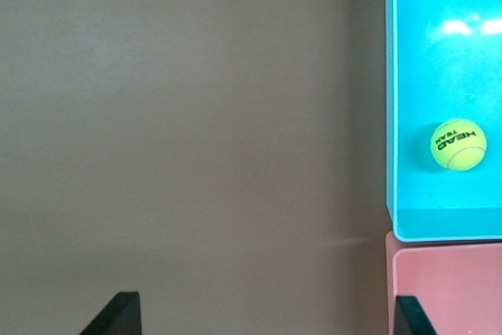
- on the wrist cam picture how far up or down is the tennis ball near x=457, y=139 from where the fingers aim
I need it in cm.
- Up: 2.8 cm
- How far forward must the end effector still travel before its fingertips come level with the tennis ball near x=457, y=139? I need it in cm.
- Around 35.8 cm
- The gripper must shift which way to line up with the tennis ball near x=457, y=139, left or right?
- Right
